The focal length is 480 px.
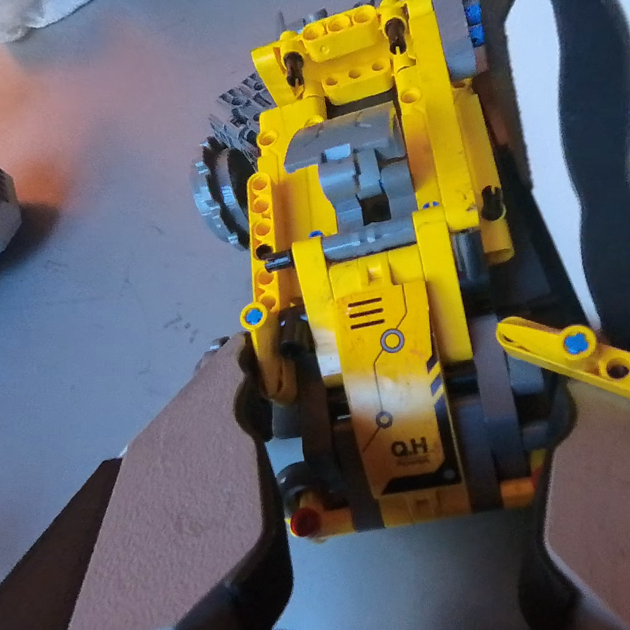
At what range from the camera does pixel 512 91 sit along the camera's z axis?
12.1cm

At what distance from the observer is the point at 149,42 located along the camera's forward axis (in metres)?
0.31

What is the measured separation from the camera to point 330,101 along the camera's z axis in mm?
168

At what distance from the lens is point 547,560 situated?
6.0 cm

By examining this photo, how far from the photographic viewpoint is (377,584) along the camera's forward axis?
0.14m

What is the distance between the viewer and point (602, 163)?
0.10 m

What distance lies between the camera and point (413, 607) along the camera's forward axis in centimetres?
12.7

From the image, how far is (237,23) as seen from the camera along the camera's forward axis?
0.28m
